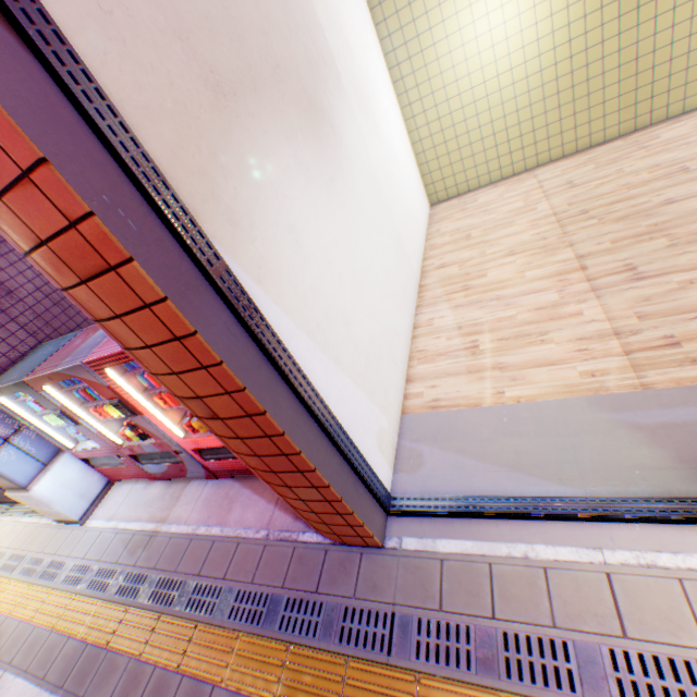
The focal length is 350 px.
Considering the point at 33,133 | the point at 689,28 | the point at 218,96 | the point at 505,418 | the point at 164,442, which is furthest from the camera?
the point at 689,28

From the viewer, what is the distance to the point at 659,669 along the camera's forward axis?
1.82 m

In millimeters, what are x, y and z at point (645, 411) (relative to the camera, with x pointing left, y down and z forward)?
(-2385, 503, 2801)

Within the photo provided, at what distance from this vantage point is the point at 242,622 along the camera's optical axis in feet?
9.59

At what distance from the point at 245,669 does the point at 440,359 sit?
3.39 metres

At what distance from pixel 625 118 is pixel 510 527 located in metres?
7.83

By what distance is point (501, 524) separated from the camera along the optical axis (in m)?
2.64

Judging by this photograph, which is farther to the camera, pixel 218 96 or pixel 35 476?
pixel 35 476

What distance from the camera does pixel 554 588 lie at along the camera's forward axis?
223 cm

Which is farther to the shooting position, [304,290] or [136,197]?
[304,290]

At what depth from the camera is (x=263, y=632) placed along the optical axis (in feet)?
9.17

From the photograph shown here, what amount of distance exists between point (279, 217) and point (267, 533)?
2962 mm

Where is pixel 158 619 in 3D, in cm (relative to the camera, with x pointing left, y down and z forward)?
(179, 255, 328)

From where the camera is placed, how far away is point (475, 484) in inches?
116

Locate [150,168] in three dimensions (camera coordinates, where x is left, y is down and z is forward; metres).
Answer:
(0.85, -0.77, 1.49)

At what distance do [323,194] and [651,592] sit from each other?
3.62 meters

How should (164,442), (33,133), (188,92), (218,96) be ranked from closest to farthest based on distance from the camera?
(33,133) → (188,92) → (218,96) → (164,442)

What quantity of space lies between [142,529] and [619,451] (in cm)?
509

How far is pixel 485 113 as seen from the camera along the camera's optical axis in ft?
22.5

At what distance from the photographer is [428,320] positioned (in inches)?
196

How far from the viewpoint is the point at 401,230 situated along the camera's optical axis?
543cm

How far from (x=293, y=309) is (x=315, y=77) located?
8.74 ft

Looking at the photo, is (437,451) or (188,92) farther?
(437,451)
